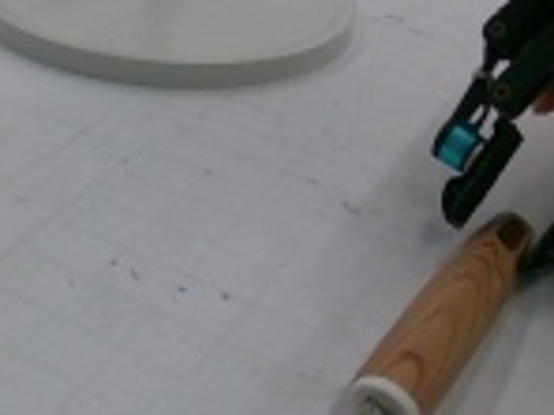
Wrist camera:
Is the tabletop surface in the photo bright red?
No, the surface is a pale whitish grey.
am i right that the spot at pixel x=383, y=24 is further from camera than the spot at pixel x=342, y=364
yep
Camera-to-spot at pixel x=110, y=244 range? Report lengths in millimetres. Roughly is fine. Say it as you would aloud.
two hundred seventy-four millimetres
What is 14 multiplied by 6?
14 multiplied by 6 is 84.
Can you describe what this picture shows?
A black gripper holds a small shiny blue object over a scuffed pale surface, with a wood-patterned cylindrical object at the lower right and part of a round pale object at the top left.
Do you think the handle located at x=439, y=323 or the spot at pixel x=252, y=185 is closer to the camera?
the handle located at x=439, y=323
